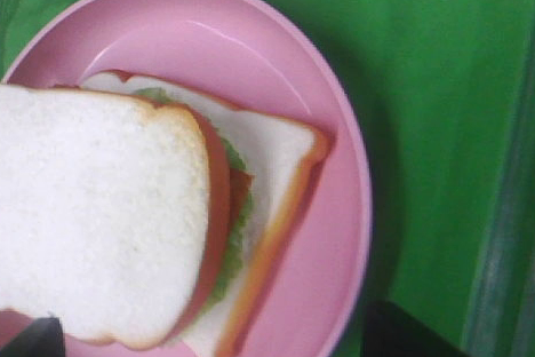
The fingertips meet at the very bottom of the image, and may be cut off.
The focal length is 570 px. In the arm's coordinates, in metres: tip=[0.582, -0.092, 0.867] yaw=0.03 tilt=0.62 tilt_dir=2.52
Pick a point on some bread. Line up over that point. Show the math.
Bread: at (94, 225)
Where the gripper would land: (339, 283)
Gap right in the image: about -0.093 m
Gap up in the image: about 0.021 m
Image right, in the arm's axes = (cos(yaw), sin(yaw)) = (cos(0.03), sin(0.03)) = (1.000, 0.030)
Image up, in the arm's axes = (-sin(yaw), cos(yaw)) = (-0.030, 1.000)
Move = gap right * image right + gap up * image up = -0.093 * (1.000, 0.030) + 0.021 * (-0.030, 1.000) = (-0.094, 0.018) m
Target = tip + move = (0.582, -0.092) + (-0.094, 0.018) = (0.488, -0.074) m
Length of the move = sqrt((-0.094)^2 + 0.018^2) = 0.096 m
Lined up before the move (within 0.02 m)? 0.096 >= 0.02, so no
